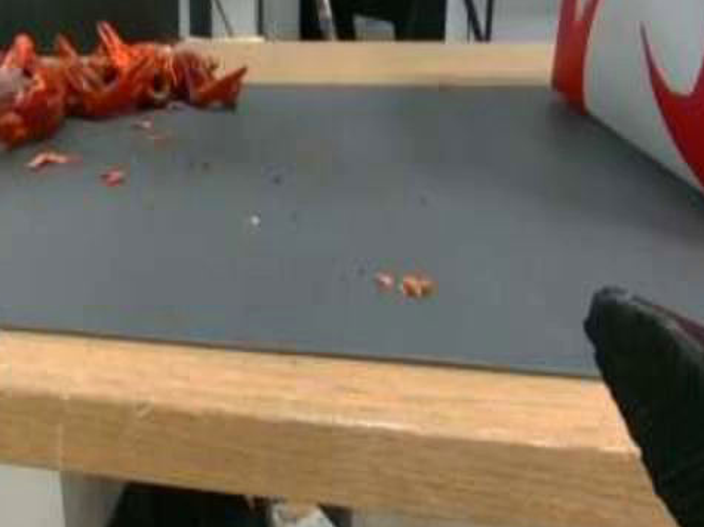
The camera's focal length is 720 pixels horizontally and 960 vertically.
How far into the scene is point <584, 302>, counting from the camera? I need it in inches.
10.6 in

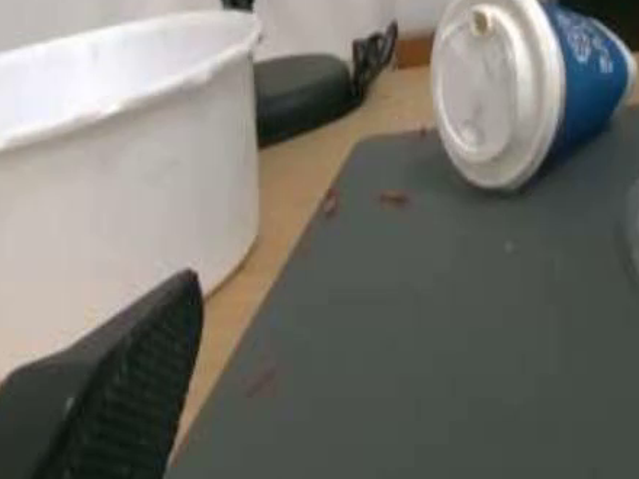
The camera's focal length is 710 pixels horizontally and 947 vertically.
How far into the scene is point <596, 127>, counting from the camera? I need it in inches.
16.3 in

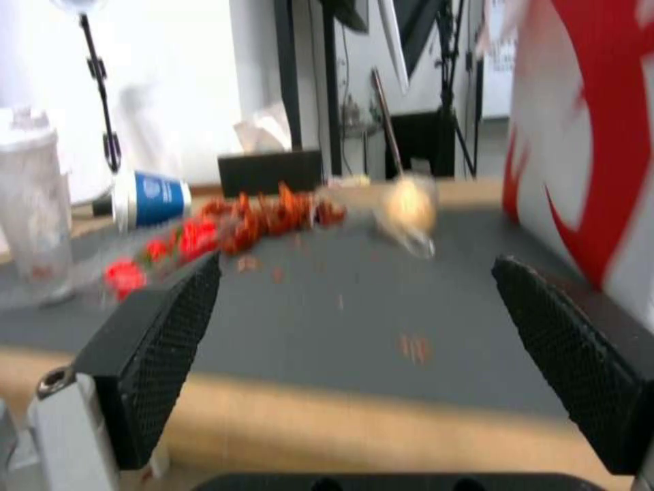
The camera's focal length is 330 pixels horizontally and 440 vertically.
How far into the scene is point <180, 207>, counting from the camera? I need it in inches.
24.6 in

